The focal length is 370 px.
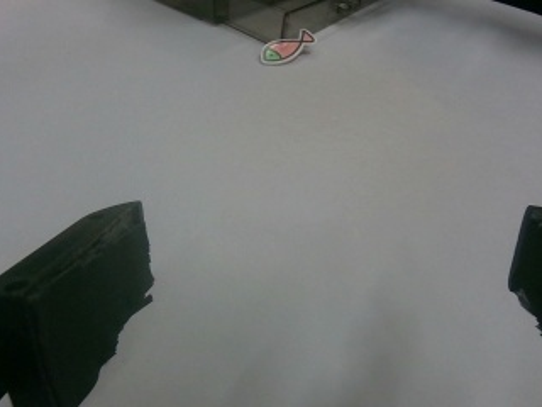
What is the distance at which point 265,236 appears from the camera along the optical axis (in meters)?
0.180

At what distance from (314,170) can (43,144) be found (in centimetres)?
15.3

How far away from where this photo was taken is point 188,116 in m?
0.243

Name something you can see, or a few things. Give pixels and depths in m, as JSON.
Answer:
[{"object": "fish", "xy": [287, 48], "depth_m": 0.312}]

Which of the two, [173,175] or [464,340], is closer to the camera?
[464,340]

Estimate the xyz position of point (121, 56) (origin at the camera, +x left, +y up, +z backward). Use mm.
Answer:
(115, 112, -289)

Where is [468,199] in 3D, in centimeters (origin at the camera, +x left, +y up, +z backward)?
(-11.7, 0.2, -21.0)

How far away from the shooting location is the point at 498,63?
0.351 meters

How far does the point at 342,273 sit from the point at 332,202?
0.045 meters

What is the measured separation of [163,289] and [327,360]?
0.073 m

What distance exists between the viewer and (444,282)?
16.9 centimetres

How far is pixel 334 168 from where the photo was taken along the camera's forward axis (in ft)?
0.719

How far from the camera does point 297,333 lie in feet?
0.483

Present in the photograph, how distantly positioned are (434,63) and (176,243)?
0.297 metres

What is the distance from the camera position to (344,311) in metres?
0.155

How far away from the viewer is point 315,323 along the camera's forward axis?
151mm

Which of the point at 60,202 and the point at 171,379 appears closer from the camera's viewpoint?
the point at 171,379

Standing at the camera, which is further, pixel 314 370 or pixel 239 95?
pixel 239 95
